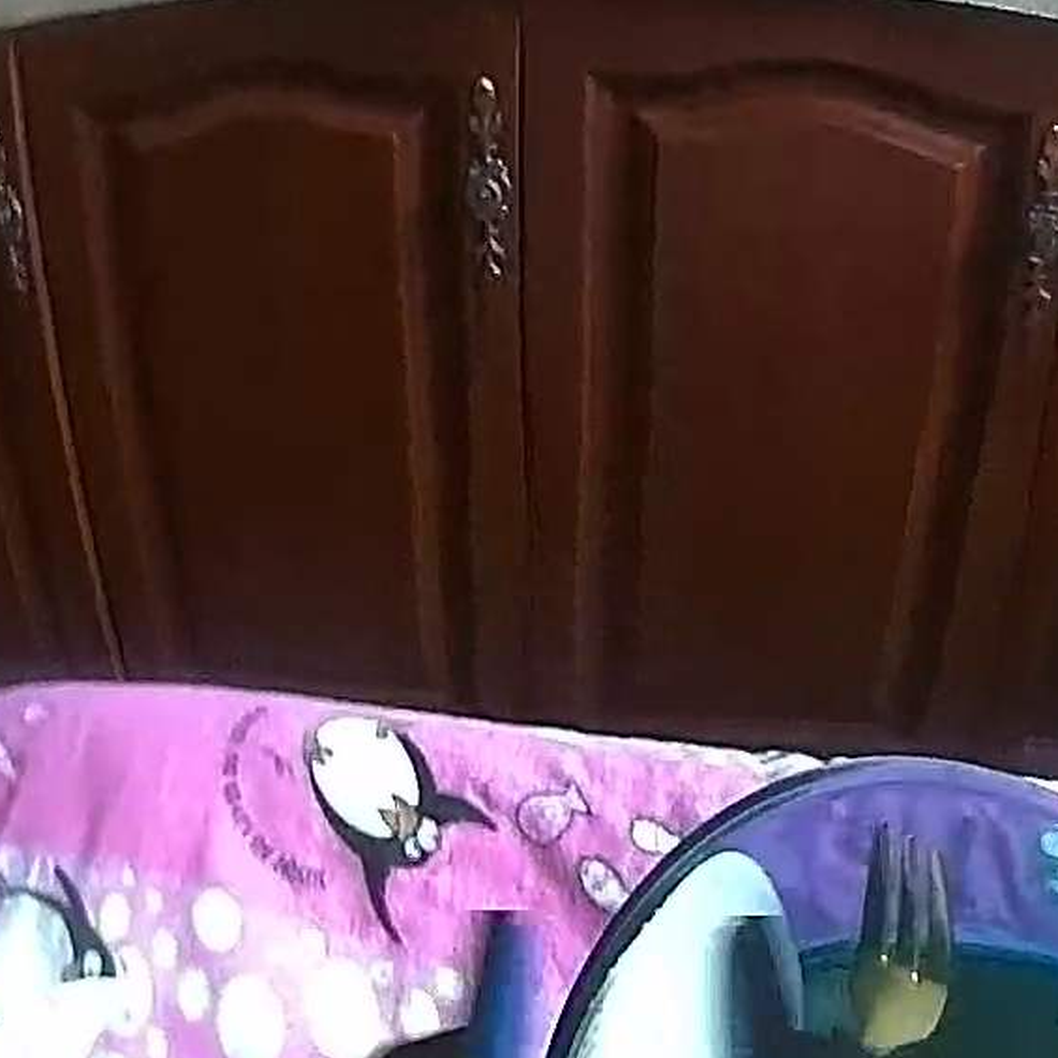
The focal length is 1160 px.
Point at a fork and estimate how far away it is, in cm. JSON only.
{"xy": [909, 897], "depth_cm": 16.1}
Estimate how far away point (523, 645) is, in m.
1.00
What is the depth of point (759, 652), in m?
0.98
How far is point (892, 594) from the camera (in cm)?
93.8
